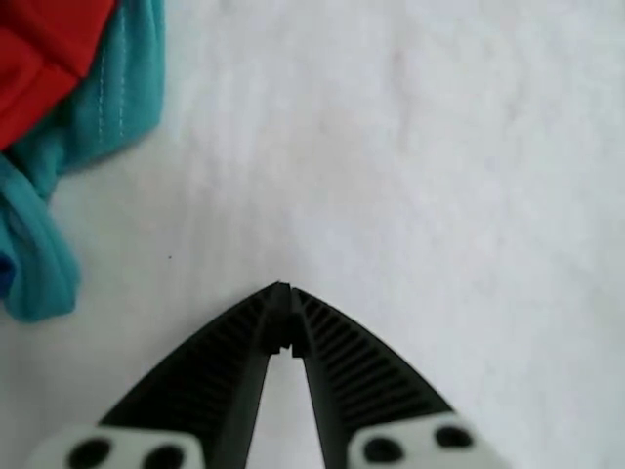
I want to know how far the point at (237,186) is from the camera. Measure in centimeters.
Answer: ~13.0 cm
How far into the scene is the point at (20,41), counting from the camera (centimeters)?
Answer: ~9.9 cm
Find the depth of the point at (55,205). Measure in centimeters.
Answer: ~13.6 cm
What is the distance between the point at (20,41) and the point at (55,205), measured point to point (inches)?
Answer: ~2.1 in
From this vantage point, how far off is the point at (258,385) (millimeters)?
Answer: ~104 mm
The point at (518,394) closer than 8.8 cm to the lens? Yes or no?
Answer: no
